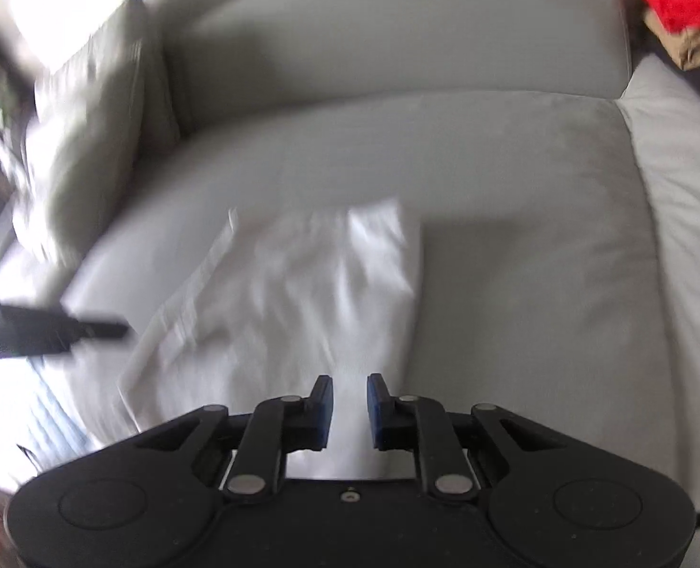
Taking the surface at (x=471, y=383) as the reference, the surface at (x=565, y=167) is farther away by 3.4 inches.
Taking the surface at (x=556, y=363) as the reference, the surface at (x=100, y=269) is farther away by 10.3 inches.
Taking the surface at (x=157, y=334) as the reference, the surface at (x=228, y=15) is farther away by 8.5 inches.
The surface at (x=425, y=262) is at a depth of 10.5 inches.
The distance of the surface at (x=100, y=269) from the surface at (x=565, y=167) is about 24.3 inches.
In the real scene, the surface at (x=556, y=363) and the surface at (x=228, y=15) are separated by 29.2 inches, point to point.
